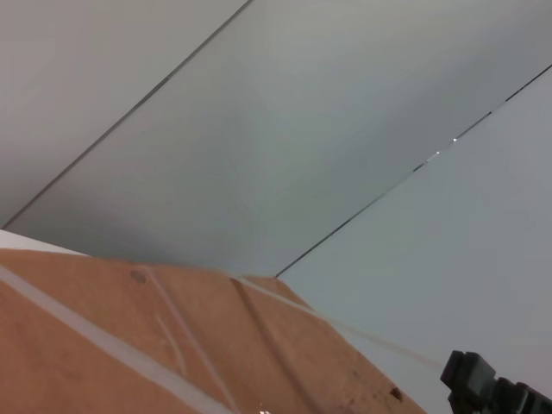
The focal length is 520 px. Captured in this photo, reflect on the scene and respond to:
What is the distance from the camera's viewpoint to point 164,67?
1.928 feet

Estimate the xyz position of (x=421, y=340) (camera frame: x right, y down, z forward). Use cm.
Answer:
(20.2, 17.5, 70.7)

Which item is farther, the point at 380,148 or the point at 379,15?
the point at 380,148

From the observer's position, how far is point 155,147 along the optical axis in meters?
0.64

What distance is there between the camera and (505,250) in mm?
688

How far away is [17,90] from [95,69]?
0.272 ft

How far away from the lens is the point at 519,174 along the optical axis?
2.298 ft

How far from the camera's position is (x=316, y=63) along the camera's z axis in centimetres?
63.0

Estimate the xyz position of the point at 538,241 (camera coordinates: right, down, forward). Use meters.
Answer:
(0.340, 0.042, 0.674)

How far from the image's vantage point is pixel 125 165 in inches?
25.41

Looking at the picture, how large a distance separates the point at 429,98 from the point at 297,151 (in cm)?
18.7

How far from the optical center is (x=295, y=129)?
675mm

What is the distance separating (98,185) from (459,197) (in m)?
0.48

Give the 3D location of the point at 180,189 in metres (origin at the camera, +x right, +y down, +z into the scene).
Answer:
(-0.117, -0.026, 0.685)

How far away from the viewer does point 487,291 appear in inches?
27.02

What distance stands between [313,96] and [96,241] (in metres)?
0.34

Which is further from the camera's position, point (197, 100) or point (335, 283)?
point (335, 283)

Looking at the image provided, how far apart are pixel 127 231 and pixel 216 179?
13.9cm

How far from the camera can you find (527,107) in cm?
71.2

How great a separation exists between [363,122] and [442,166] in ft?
0.46

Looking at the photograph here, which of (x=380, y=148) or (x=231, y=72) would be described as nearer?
(x=231, y=72)
